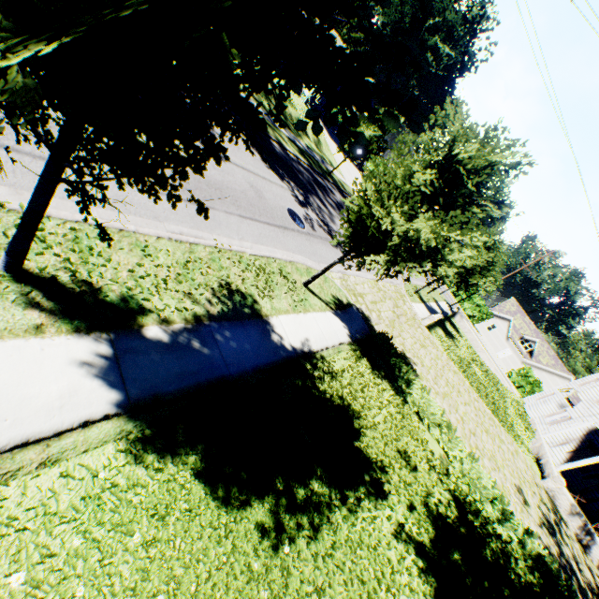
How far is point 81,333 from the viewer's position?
154 inches

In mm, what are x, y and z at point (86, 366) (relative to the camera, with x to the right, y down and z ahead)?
(-2663, 837, 3746)

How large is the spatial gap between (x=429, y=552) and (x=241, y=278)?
7.02 metres

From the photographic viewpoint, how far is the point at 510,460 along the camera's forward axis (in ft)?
48.6

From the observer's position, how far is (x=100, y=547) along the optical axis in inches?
115

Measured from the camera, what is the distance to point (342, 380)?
809cm

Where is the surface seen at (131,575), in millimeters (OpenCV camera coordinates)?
(-1681, 2757, 2996)

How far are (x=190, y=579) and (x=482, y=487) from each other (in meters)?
9.81

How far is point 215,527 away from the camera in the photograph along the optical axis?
3768 millimetres

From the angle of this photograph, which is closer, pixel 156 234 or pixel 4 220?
pixel 4 220

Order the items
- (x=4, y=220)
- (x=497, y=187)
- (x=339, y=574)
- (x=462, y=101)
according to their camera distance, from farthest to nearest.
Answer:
(x=497, y=187)
(x=462, y=101)
(x=339, y=574)
(x=4, y=220)

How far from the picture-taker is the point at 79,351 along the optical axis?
12.4 feet

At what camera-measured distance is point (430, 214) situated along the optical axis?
7312 millimetres

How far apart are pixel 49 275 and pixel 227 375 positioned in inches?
117

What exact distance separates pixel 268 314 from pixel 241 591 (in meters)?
4.86

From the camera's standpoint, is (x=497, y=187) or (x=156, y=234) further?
(x=497, y=187)

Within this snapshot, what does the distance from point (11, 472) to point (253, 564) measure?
2.91 m

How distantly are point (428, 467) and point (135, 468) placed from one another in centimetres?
775

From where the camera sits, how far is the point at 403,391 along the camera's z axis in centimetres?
1041

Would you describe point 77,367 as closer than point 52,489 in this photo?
No

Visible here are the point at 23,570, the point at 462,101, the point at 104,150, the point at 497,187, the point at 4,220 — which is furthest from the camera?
the point at 497,187

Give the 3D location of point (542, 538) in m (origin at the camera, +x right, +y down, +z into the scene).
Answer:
(9.21, 9.07, 11.36)

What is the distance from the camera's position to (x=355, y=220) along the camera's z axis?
26.3ft
